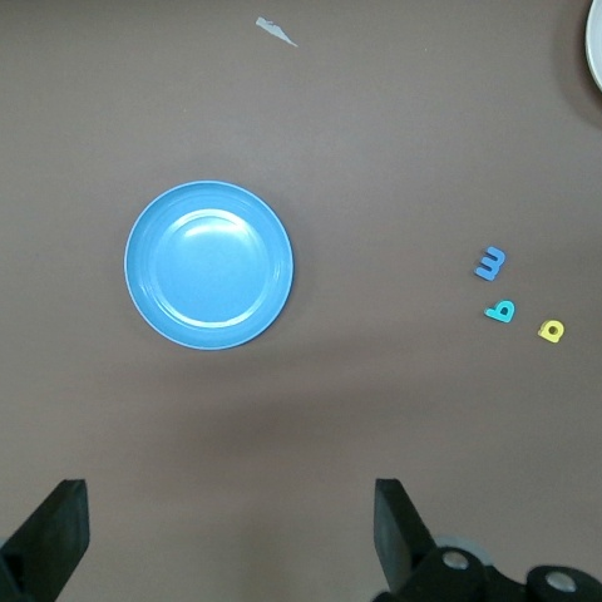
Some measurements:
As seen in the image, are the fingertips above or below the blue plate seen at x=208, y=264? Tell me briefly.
In the image, the fingertips are below the blue plate seen at x=208, y=264.

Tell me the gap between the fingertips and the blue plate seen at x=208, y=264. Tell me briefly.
The separation between the fingertips and the blue plate seen at x=208, y=264 measures 441 millimetres.

